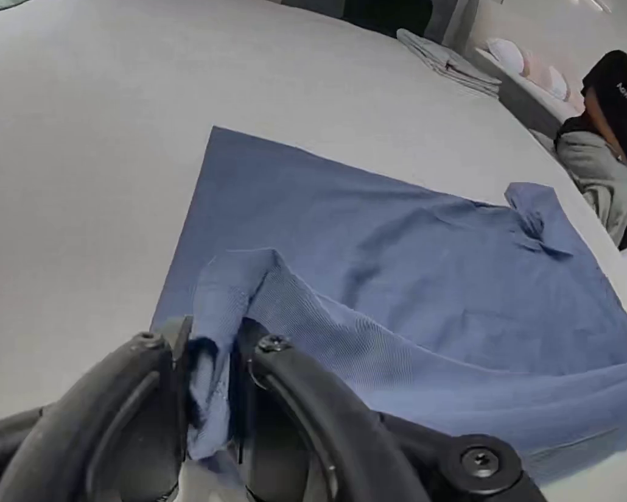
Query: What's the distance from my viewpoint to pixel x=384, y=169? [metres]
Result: 0.426
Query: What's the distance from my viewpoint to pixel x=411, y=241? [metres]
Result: 0.348
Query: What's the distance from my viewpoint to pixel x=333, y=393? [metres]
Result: 0.078
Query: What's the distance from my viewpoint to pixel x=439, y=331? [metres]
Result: 0.288
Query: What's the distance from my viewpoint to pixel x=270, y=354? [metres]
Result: 0.091
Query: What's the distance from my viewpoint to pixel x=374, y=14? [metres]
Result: 1.600
